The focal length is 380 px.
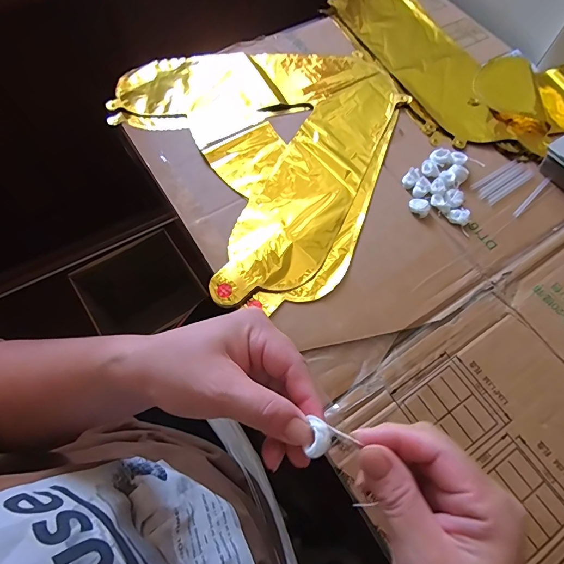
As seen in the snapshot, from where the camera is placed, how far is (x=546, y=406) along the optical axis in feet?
1.195

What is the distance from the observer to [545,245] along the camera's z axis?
1.456 ft

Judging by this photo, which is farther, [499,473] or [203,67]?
[203,67]

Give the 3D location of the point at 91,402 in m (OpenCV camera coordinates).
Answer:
(-0.127, 0.080, 0.251)

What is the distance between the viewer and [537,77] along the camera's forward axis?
0.572 metres

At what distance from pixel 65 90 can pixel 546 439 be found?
1.117 metres

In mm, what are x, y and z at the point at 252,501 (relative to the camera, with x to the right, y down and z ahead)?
(-34, 258, 445)

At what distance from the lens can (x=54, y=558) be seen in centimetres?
19.2

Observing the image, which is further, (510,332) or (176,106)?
(176,106)

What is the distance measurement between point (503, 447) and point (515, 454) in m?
0.012

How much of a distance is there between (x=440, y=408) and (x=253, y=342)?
235mm

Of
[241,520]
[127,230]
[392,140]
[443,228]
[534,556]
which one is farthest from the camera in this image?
[127,230]

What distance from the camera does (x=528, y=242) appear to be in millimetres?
444

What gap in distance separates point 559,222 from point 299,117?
1.153 feet

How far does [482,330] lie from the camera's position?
392 mm

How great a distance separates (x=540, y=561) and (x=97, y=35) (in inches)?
44.16

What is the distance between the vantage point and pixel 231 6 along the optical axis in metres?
0.974

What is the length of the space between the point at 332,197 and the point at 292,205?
0.049 m

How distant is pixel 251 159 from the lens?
47.5cm

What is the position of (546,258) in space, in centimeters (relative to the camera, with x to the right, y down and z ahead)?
(30.5, -2.7, 43.5)

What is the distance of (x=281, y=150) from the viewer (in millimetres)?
482

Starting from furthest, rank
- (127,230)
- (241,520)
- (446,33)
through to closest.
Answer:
(127,230) → (446,33) → (241,520)
